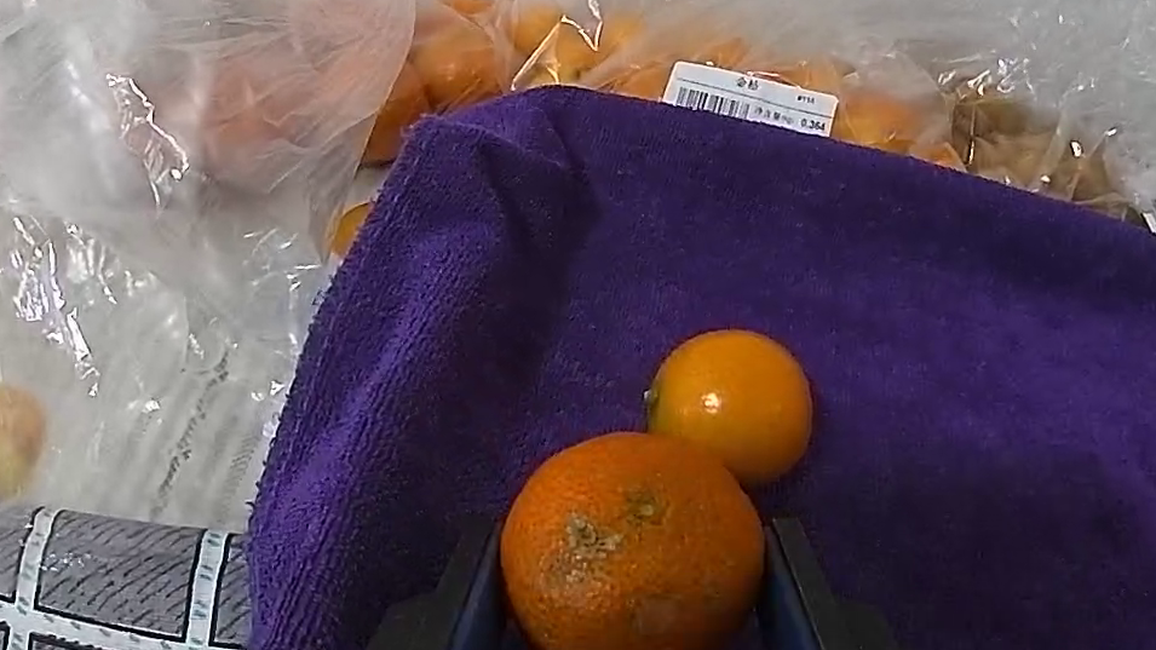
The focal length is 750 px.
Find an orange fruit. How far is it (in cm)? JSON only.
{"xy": [633, 542], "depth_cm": 9.9}
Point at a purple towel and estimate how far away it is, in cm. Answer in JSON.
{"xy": [1070, 423], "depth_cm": 18.8}
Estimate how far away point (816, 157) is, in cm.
21.2
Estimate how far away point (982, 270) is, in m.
0.22
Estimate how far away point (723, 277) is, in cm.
20.6
